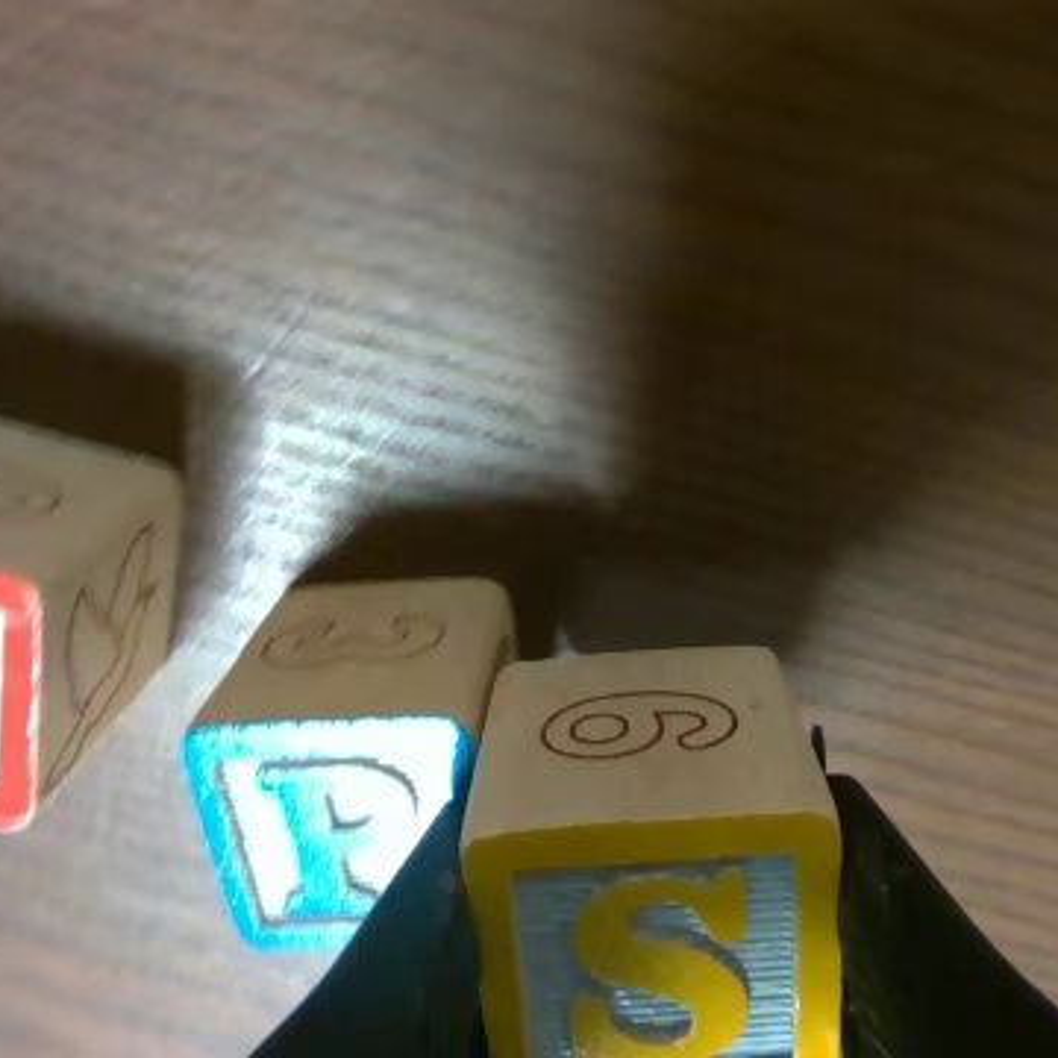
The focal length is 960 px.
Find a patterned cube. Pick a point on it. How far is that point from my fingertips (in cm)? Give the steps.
Where the fingertips would meet: pixel (626, 874), depth ≈ 9.5 cm
Patterned cube: pixel (333, 733), depth ≈ 9.2 cm
Ahead = object depth - fingertip depth = 9.2 - 9.5 = -0.3 cm
Right of the fingertips ≈ -2.8 cm
Down from the fingertips ≈ -1.5 cm
Distance = sqrt(ahead^2 + right^2 + down^2) = sqrt((-0.3)^2 + (-2.8)^2 + (-1.5)^2) = 3.2 cm
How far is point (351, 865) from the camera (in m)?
0.098
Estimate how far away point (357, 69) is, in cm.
9.6
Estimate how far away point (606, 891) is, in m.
0.075
